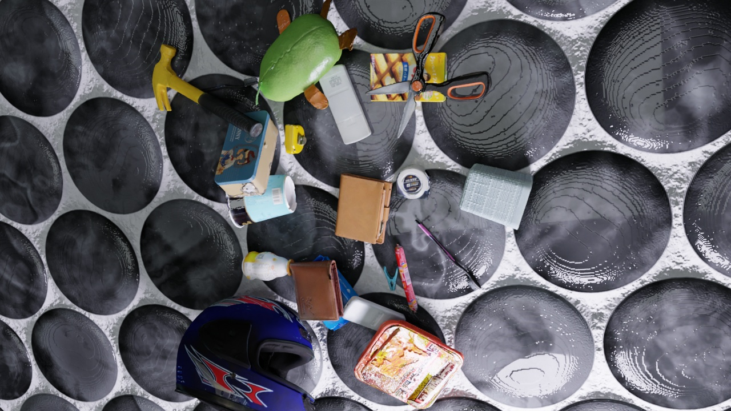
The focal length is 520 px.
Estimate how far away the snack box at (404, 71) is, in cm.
96.8
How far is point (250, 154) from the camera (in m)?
0.998
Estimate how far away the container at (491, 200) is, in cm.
95.3
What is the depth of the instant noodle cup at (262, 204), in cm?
107.5
